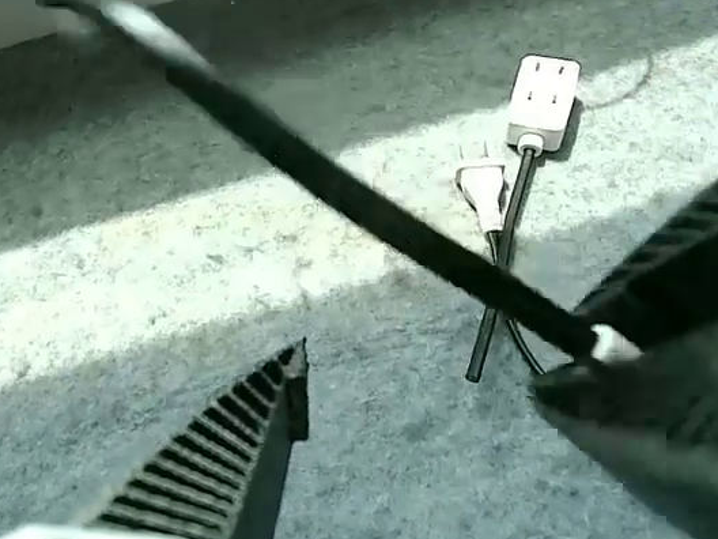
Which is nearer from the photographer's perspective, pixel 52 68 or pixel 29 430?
pixel 29 430

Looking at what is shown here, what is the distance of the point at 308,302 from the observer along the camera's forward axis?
0.903ft

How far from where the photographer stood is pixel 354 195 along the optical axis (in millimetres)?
81

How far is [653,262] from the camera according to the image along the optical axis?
9.5 cm

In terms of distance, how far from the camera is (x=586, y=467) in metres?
0.228

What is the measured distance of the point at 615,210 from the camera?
29.0 centimetres

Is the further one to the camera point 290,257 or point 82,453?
point 290,257

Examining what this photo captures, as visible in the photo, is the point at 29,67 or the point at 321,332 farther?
the point at 29,67

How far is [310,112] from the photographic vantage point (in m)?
0.344

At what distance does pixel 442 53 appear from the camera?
36.2 centimetres

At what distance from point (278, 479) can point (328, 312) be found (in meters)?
0.166

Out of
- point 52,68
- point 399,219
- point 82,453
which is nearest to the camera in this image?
point 399,219

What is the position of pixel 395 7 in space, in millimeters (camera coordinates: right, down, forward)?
(23, -166, 390)

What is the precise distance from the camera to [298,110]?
1.133 ft

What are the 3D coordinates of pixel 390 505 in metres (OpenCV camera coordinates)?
(0.012, 0.086, 0.226)

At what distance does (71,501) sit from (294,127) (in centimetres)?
21.1

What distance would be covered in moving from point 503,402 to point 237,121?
0.192 m

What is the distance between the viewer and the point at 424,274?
27.9 centimetres

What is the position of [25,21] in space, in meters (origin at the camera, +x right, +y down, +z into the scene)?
(-0.218, -0.162, 0.395)

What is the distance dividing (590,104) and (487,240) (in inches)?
4.22

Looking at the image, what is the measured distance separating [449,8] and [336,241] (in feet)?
0.613

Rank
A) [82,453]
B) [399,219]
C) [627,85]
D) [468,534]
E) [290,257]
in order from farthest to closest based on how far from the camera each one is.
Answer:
[627,85], [290,257], [82,453], [468,534], [399,219]

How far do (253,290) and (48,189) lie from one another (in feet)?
0.453
